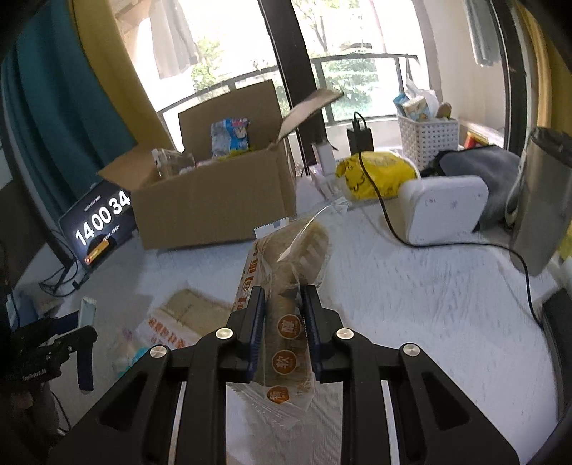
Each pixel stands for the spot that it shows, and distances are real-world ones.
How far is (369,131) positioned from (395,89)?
1.83 meters

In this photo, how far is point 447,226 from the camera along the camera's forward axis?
0.20 metres

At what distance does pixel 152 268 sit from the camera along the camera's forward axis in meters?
0.35

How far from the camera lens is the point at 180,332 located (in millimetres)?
205

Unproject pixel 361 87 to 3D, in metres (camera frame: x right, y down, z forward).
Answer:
(0.695, -1.298, 1.542)

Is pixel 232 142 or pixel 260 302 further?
pixel 232 142

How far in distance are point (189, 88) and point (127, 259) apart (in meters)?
1.77

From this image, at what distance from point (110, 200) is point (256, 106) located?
444 millimetres

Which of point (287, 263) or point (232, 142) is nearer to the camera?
point (287, 263)

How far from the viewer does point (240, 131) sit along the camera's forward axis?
1.435 feet

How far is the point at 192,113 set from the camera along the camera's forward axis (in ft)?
1.55

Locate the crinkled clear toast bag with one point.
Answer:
(290, 272)

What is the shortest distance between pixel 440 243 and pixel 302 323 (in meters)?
0.23

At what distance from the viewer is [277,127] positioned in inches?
18.32

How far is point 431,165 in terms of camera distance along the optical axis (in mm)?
305

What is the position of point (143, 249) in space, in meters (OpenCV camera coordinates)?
(-0.304, 0.033, 0.416)

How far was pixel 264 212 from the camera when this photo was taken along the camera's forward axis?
294 mm

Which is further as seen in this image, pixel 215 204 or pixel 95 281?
pixel 95 281
